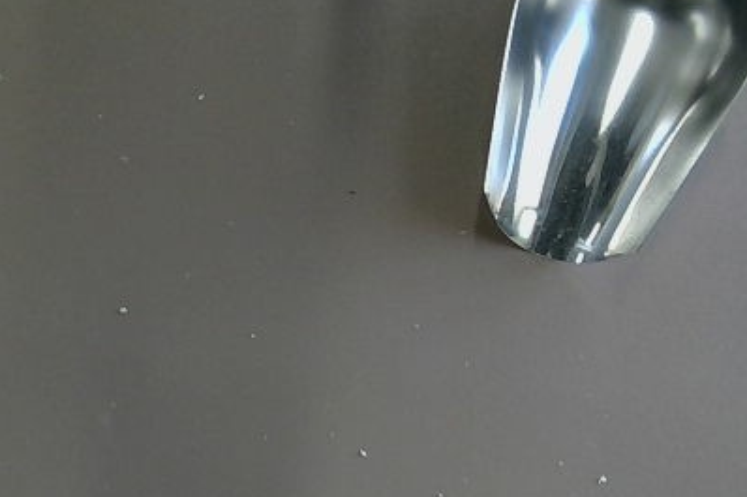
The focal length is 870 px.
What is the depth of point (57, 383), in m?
0.36
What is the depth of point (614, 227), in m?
0.35
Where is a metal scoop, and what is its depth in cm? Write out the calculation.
Pixel: (644, 2)
Edge pixels: (510, 44), (730, 99)
Span in the image = sqrt((730 - 510)^2 + (99 - 44)^2) = 227 px
Actual span: about 9.1 cm
Distance from the camera = focal length * actual span / span in the image = 870 * 9.1 / 227 = 34.9 cm
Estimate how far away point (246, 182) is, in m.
0.37
